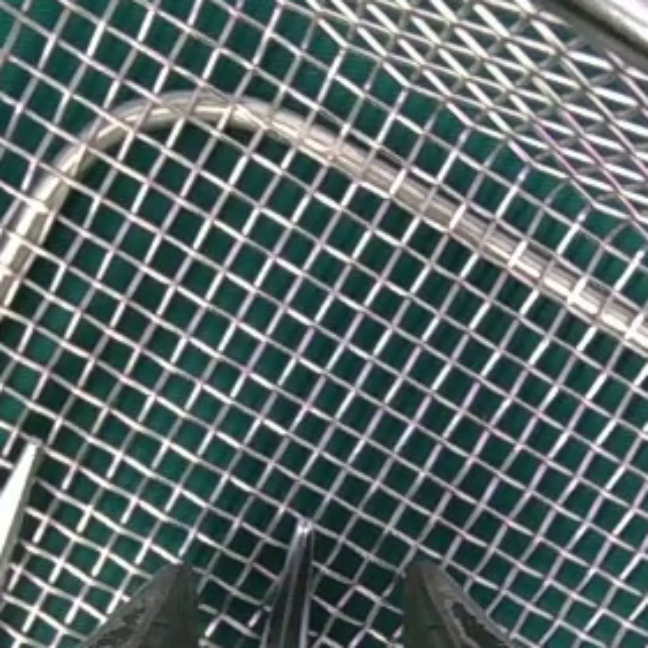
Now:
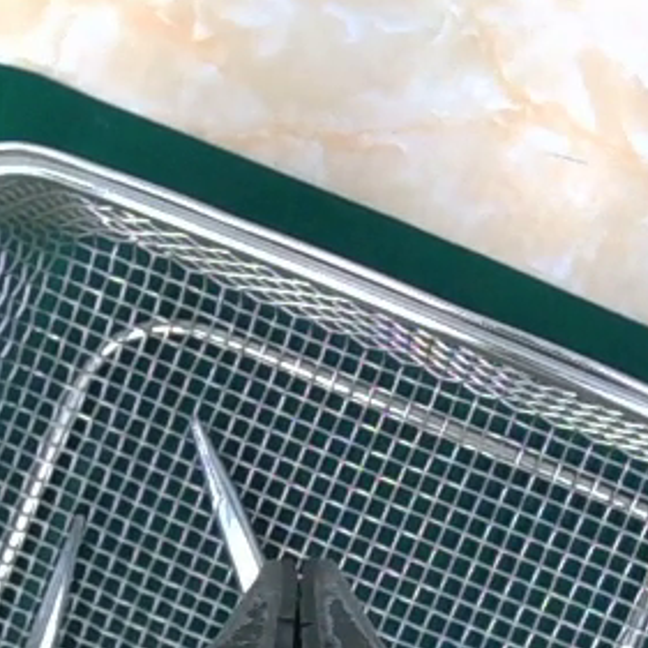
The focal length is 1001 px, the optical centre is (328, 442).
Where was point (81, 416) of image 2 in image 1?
[45, 254]
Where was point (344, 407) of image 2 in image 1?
[528, 304]
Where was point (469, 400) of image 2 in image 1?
out of view
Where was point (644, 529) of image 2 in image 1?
out of view
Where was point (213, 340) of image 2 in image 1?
[308, 147]
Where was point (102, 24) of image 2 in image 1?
out of view
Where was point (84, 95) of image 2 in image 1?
out of view
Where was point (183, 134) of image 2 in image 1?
out of view
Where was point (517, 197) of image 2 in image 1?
out of view
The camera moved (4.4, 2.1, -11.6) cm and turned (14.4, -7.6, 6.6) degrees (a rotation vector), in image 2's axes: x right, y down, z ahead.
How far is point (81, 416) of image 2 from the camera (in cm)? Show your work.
Same point in image 1: (45, 254)
Lens distortion: small
With the camera's turn undone = (45, 254) rotated by (-14.4, 7.6, -6.6) degrees = (182, 534)
Parallax in y = 534 - 416 = 118 px
Pixels from centre = 534 - 442 = 92 px
Depth = (focal length × move down - pixels from centre × move ahead) / parallax = (1001 × 2.1 - 92 × (-11.6)) / 118 = (2102.1 - (-1067.2)) / 118 = 3169.3 / 118 = 26.9 cm
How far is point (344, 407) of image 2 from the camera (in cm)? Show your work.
Same point in image 1: (528, 304)
Lens distortion: small
With the camera's turn undone = (528, 304) rotated by (-14.4, 7.6, -6.6) degrees = (666, 526)
Parallax in x = 666 - 344 = 322 px
Pixels from centre = 666 - 328 = 338 px
Depth = (focal length × move right - pixels from centre × move ahead) / parallax = (1001 × 4.4 - 338 × (-11.6)) / 322 = (4404.4 - (-3920.8)) / 322 = 8325.2 / 322 = 25.9 cm
